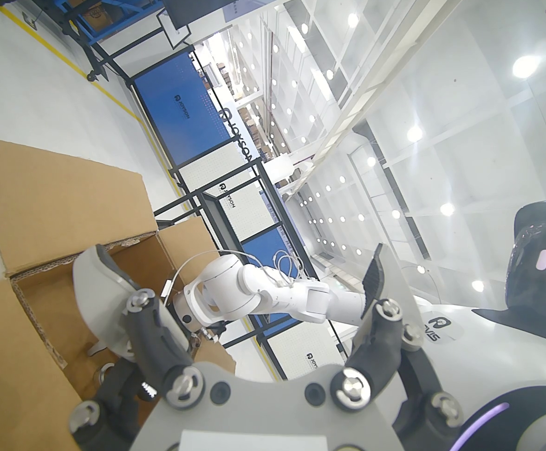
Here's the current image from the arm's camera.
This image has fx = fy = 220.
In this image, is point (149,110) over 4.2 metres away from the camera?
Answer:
no
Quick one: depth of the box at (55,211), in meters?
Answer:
about 0.22 metres
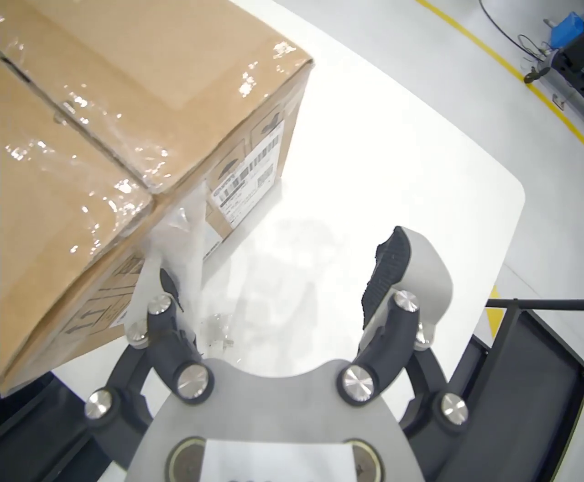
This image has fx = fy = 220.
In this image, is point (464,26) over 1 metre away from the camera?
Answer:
yes
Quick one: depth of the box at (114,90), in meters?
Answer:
about 0.11 metres
